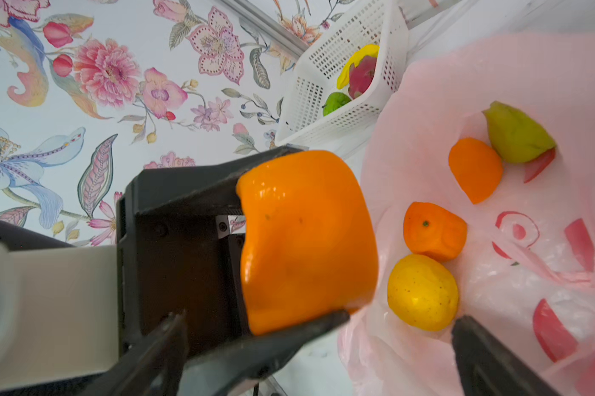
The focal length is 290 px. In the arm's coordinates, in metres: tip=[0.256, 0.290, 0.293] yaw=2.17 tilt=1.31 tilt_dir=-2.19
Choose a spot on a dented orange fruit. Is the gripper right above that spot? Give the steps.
Dented orange fruit: at (307, 237)
Where the gripper would land: (319, 335)
Offset right in the image: about 0.014 m, after correcting for the viewing angle (in raw pixels, the point is left of the landing spot)
Offset up in the image: about 0.023 m
Image right, in the arm's axes = (cos(yaw), sin(yaw)) = (cos(2.17), sin(2.17)) = (-0.564, 0.826)
Image up, in the arm's axes = (-sin(yaw), cos(yaw)) = (-0.826, -0.564)
Move = offset right * image right + offset up * image up = 0.014 * (-0.564, 0.826) + 0.023 * (-0.826, -0.564) = (-0.027, -0.001) m
New position = tip + move = (0.256, 0.290) + (-0.027, -0.001) = (0.229, 0.289) m
Distance to move = sqrt((-0.027)^2 + (-0.001)^2) = 0.027 m
Lined up (within 0.02 m)? 0.027 >= 0.02, so no
